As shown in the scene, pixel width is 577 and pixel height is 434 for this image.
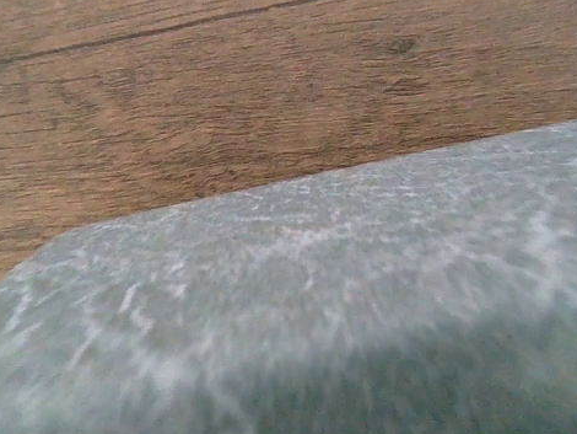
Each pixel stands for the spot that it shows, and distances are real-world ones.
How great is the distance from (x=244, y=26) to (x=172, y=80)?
0.067ft

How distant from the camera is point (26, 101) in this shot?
0.103m

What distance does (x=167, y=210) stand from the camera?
107mm

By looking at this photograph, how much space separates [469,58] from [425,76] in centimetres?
1.2

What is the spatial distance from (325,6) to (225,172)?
1.74 inches

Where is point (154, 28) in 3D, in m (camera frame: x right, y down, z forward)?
(-0.030, -0.042, 0.105)

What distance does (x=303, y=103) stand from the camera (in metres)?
0.113

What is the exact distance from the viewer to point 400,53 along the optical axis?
4.48 inches

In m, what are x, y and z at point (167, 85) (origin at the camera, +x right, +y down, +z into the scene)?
(-0.027, -0.030, 0.107)

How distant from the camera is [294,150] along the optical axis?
0.374 feet

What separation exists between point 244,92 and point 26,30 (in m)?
0.050

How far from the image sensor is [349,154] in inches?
4.58

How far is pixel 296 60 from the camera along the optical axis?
111mm

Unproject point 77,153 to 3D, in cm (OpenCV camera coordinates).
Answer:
(-4.8, -1.5, 10.7)

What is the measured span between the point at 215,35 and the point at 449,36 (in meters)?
0.055

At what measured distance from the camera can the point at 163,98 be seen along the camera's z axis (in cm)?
10.8

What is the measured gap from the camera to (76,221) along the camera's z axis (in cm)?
10.9

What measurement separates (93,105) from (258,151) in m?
0.039
